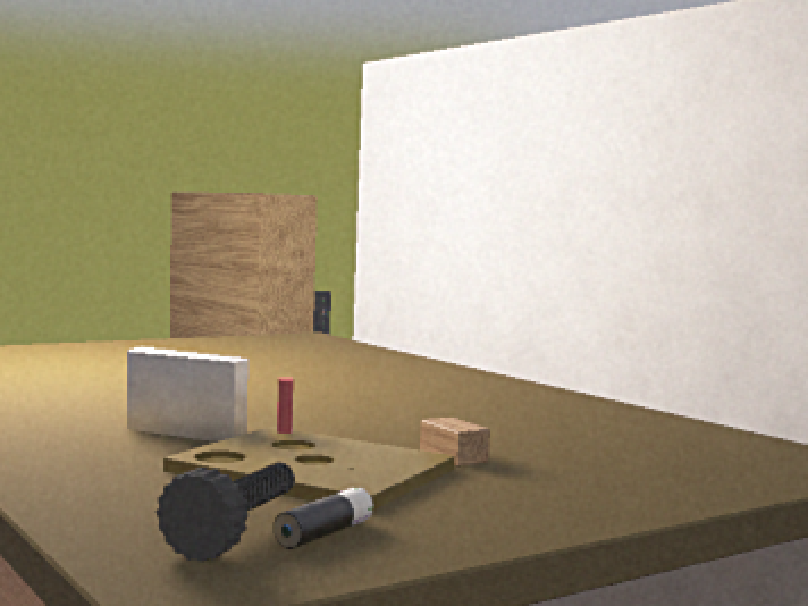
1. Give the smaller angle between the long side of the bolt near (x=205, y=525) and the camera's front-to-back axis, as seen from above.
about 21 deg
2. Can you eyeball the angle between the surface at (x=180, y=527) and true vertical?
about 0 deg
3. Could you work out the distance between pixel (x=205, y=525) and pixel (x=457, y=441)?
about 27.9 cm
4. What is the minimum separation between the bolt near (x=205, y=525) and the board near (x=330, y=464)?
about 3.8 cm
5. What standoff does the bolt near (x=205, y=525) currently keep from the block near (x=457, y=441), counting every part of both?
about 18.2 cm
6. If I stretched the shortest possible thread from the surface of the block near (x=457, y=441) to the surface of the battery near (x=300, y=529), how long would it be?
about 16.2 cm
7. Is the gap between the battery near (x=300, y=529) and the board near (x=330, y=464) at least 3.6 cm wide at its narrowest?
no
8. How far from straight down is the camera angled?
about 85 deg
